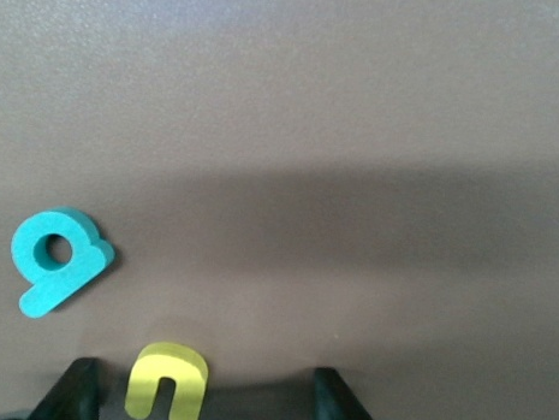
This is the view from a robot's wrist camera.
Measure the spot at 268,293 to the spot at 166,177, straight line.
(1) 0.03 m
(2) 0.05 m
(2) 0.05 m
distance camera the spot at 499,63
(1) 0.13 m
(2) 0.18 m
(1) 0.13 m
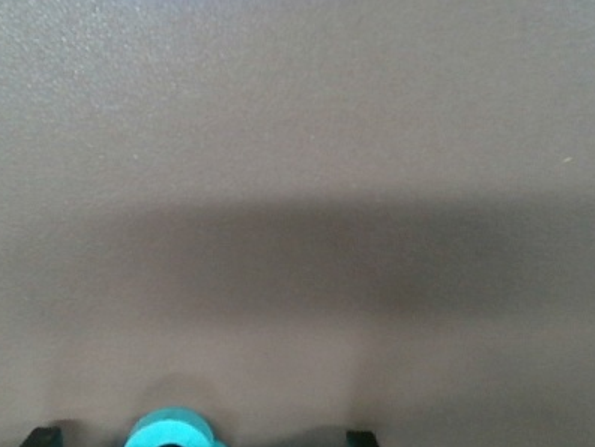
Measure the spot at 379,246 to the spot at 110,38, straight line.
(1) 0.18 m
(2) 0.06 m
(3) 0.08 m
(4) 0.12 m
(3) 0.08 m
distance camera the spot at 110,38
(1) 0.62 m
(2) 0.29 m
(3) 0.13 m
(3) 0.13 m
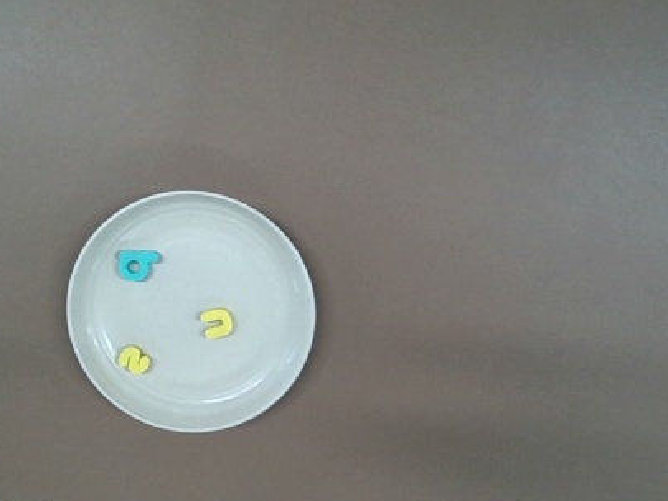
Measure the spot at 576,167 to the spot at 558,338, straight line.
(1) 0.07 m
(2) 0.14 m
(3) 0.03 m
(2) 0.14 m
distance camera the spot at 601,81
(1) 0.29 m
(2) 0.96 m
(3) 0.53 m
(3) 0.53 m
